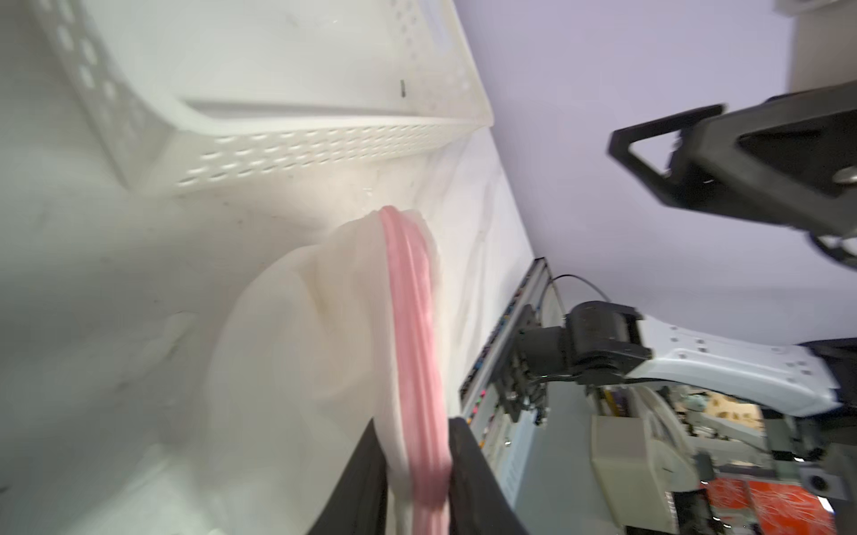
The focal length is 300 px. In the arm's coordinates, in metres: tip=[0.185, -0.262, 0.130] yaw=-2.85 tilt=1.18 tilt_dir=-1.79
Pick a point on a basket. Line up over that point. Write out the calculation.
Basket: at (227, 92)
Going straight down, the gripper lands at: (255, 432)
Gap right in the image ≈ -0.067 m
Gap up in the image ≈ 0.183 m
Image right, in the arm's axes = (cos(yaw), sin(yaw)) = (cos(-2.85), sin(-2.85)) = (-0.958, -0.287)
Image up, in the arm's axes = (-sin(yaw), cos(yaw)) = (0.287, -0.958)
Move = gap right * image right + gap up * image up = -0.067 * (-0.958, -0.287) + 0.183 * (0.287, -0.958) = (0.117, -0.156) m
Target = tip + move = (0.185, -0.262) + (0.117, -0.156) = (0.302, -0.418) m
Length of the move = sqrt(0.117^2 + (-0.156)^2) = 0.195 m
Lined up already (within 0.02 m)? 0.195 >= 0.02, so no
